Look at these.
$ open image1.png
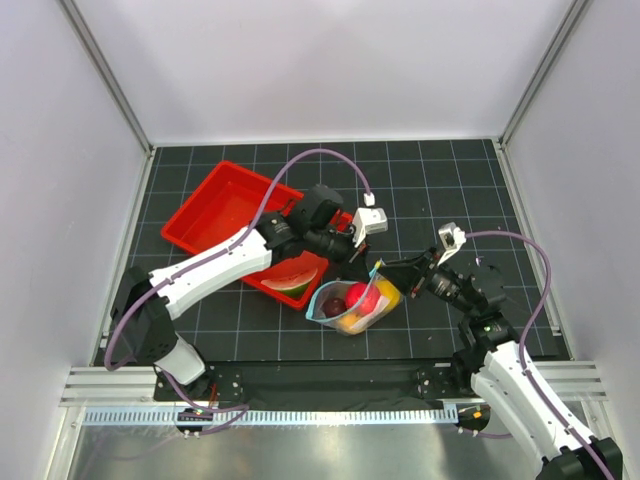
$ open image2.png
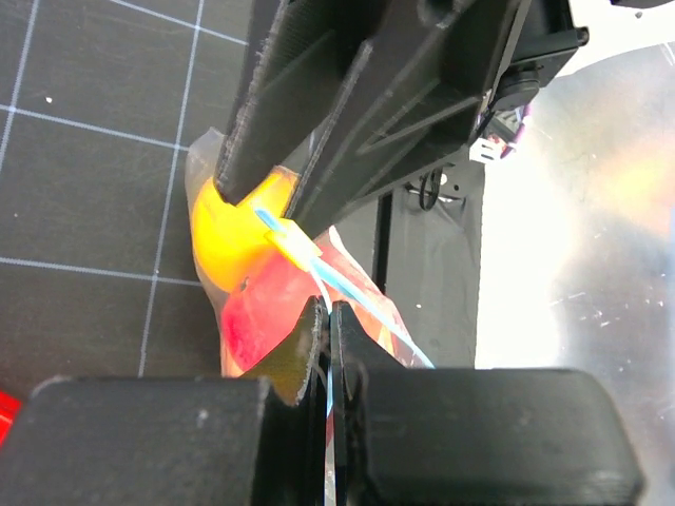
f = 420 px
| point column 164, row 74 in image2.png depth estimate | 32.5 cm. |
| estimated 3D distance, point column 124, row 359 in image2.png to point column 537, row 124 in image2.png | 47.6 cm. |
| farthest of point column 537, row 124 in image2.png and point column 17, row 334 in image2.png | Point column 537, row 124 in image2.png. |
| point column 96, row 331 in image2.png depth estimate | 29.1 cm. |
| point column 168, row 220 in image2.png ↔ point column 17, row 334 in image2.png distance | 12.4 cm. |
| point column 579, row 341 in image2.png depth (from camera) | 46.6 cm. |
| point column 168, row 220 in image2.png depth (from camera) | 31.7 cm. |
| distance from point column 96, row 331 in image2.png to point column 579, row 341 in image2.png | 48.1 cm. |
